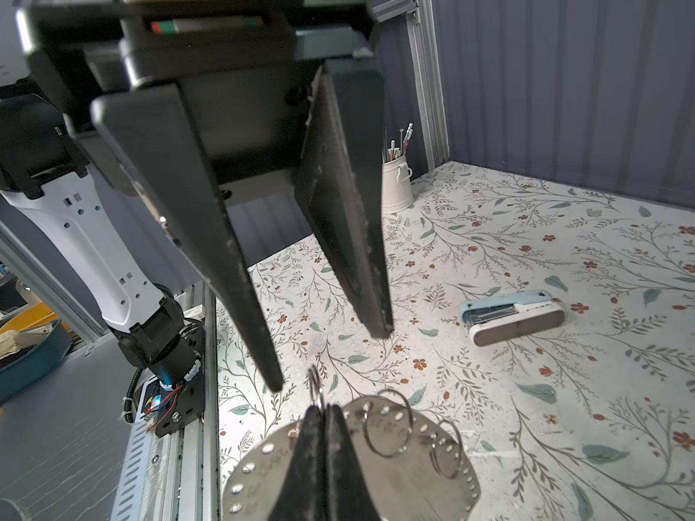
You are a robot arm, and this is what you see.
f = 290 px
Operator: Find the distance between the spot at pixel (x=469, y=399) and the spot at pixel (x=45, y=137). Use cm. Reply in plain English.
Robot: The distance of the spot at pixel (x=469, y=399) from the spot at pixel (x=45, y=137) is about 49.9 centimetres.
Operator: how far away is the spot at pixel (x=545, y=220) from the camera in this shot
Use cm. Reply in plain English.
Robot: Measured from the camera, the spot at pixel (x=545, y=220) is 52.1 centimetres away.
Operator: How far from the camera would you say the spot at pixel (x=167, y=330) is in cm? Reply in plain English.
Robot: From the viewpoint of this photo, the spot at pixel (x=167, y=330) is 41.6 centimetres away.
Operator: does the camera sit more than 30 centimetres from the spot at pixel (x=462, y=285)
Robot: yes
